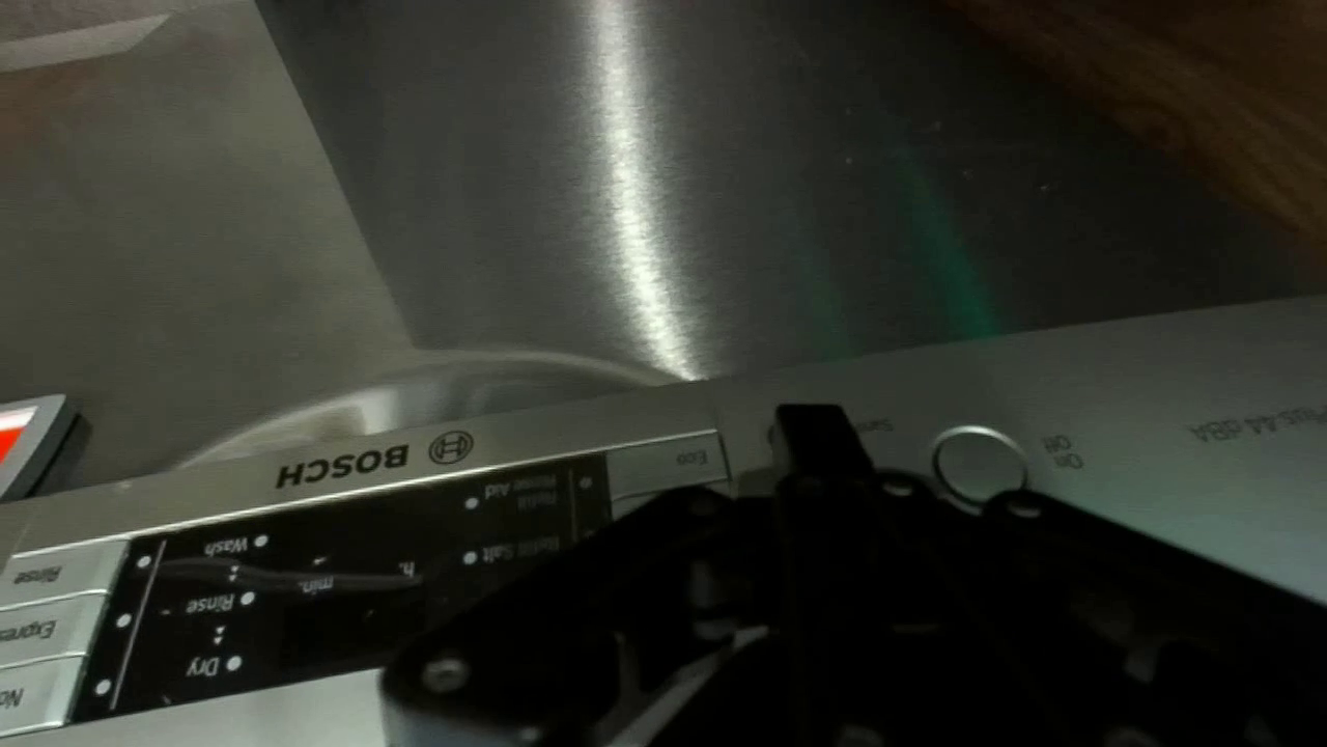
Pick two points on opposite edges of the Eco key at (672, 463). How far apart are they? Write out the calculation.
Real size ~ 2.8 cm
Endpoints: (608, 475), (721, 455)
Size in pixels = sqrt((721 - 608)**2 + (475 - 455)**2) = 115 px
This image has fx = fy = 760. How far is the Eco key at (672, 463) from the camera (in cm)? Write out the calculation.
Depth = focal length * real size / size in pixels = 760 * 2.8 / 115 = 18.5 cm
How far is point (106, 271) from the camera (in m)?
0.335
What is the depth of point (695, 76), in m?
0.432
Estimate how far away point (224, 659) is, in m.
0.166
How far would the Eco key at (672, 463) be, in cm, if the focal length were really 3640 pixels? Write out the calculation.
Depth = focal length * real size / size in pixels = 3640 * 2.8 / 115 = 88.6 cm
